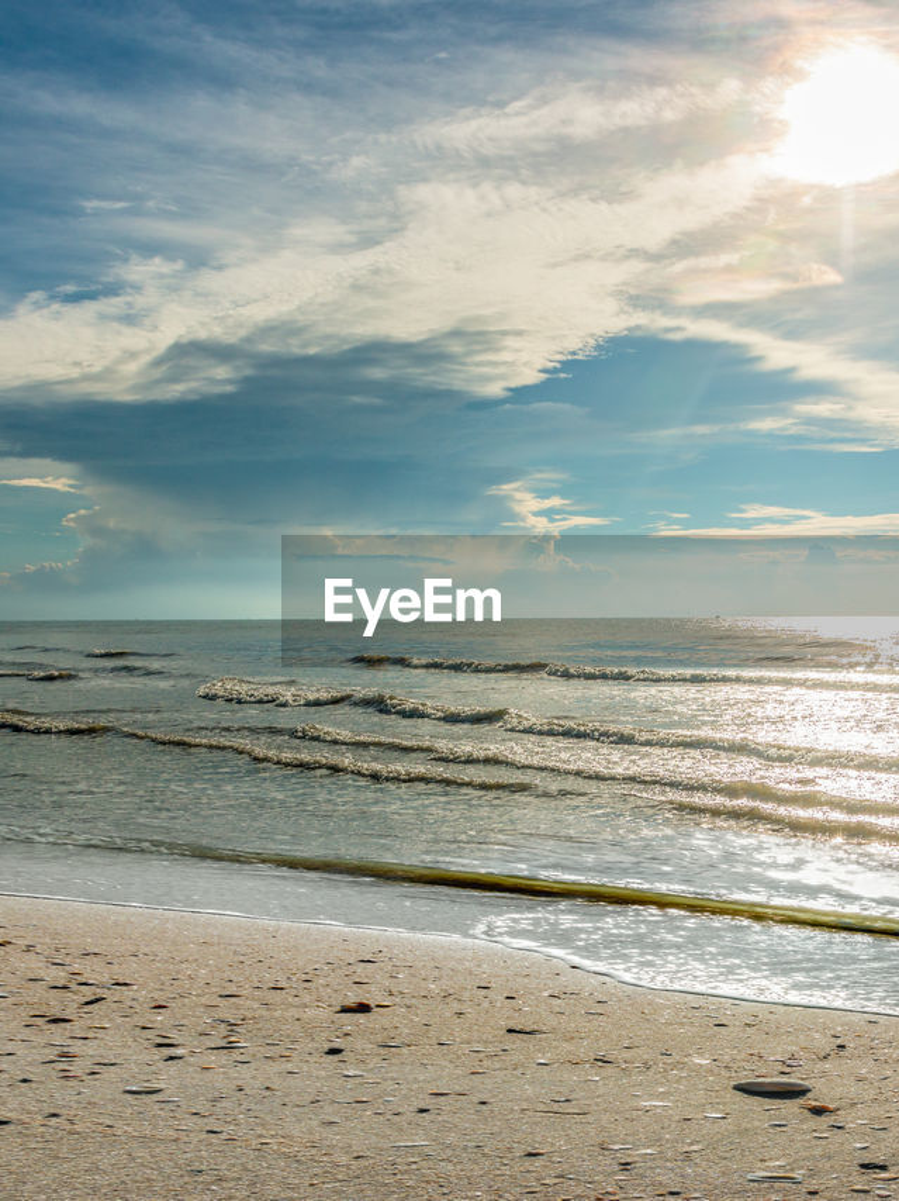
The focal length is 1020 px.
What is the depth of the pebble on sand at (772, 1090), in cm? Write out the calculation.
Edge pixels: (733, 1088), (811, 1088)
Actual size: about 36.0 cm
Size in pixels = 811 - 733 = 78 px
Depth = focal length * actual size / size in pixels = 1020 * 36.0 / 78 = 470.8 cm
